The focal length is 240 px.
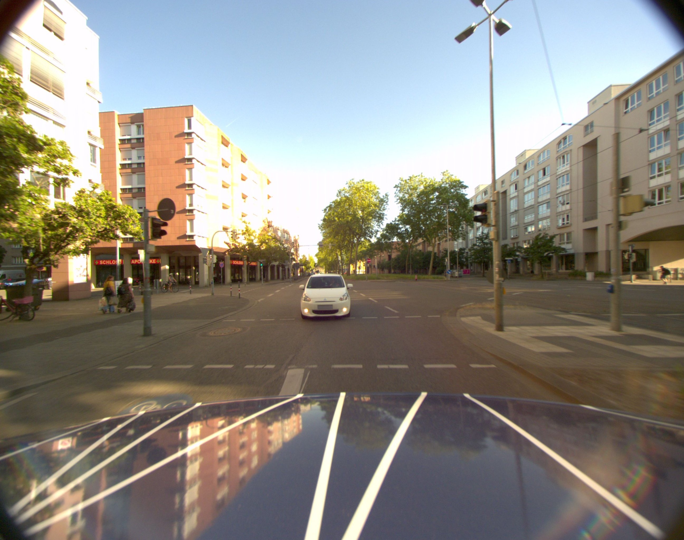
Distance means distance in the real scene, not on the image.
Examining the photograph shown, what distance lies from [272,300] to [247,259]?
2096 centimetres

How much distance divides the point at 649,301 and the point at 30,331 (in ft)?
80.9

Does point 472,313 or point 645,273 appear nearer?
point 472,313

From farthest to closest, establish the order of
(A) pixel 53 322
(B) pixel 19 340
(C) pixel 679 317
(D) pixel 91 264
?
(D) pixel 91 264
(A) pixel 53 322
(C) pixel 679 317
(B) pixel 19 340

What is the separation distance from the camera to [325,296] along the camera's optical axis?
7.80 meters

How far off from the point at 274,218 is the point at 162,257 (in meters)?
25.8

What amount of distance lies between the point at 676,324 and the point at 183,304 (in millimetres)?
19466

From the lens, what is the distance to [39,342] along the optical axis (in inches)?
256

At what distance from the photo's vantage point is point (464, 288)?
1932 centimetres

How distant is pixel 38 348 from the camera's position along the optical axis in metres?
5.93

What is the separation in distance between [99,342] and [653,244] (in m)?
45.9

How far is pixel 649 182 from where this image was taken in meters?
24.2

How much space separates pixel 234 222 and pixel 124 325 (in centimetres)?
2885

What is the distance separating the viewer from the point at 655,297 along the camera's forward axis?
12.7 metres

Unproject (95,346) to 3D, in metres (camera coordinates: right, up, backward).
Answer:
(-6.07, -1.81, -5.88)

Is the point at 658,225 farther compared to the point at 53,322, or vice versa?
the point at 658,225

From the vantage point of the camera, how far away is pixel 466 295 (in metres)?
14.5

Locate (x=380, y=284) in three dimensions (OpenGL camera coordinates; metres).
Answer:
(4.09, -1.36, -26.77)

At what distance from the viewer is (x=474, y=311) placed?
28.1 ft

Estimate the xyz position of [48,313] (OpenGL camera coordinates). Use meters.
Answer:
(-14.01, -1.96, -11.40)

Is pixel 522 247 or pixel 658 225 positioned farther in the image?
pixel 522 247

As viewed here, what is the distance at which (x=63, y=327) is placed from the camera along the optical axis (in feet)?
28.0

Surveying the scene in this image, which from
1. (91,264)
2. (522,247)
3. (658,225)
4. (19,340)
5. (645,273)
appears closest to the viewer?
(19,340)
